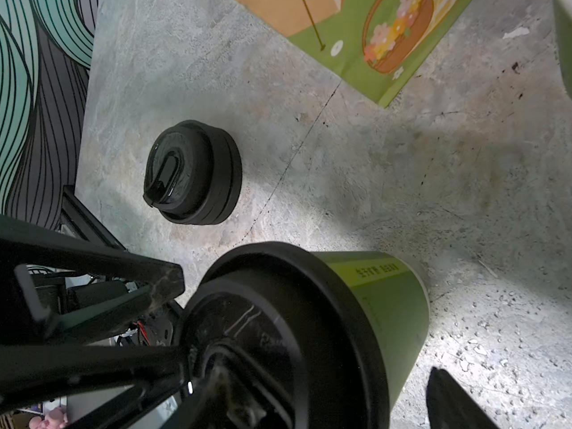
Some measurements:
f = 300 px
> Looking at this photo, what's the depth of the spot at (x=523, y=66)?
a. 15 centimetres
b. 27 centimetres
a
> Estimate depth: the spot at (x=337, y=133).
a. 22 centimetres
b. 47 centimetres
a
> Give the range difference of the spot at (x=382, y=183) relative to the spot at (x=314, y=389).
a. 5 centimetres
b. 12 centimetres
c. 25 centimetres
b
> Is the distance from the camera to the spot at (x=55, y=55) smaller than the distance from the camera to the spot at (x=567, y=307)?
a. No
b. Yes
a
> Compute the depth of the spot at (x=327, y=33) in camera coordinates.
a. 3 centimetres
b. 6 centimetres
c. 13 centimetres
c
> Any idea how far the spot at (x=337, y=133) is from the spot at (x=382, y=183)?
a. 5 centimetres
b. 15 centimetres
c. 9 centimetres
a
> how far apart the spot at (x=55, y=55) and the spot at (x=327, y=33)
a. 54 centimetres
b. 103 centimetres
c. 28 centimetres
a
